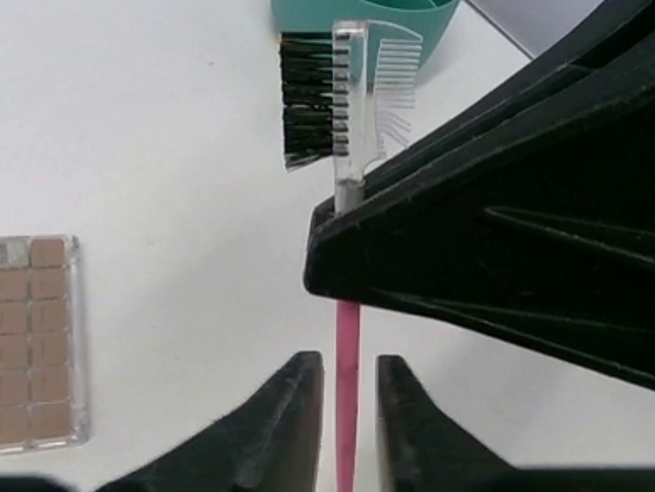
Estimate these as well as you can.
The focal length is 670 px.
If the two objects switched spots, which would shift left in the camera's view, the pink stick at (348, 416) or the palette at (34, 408)?
A) the pink stick
B) the palette

A

Suppose the palette at (34, 408) is centered in the frame; which way should the camera turn to center the pink stick at (348, 416) instead, right or left?
A) left
B) right

B

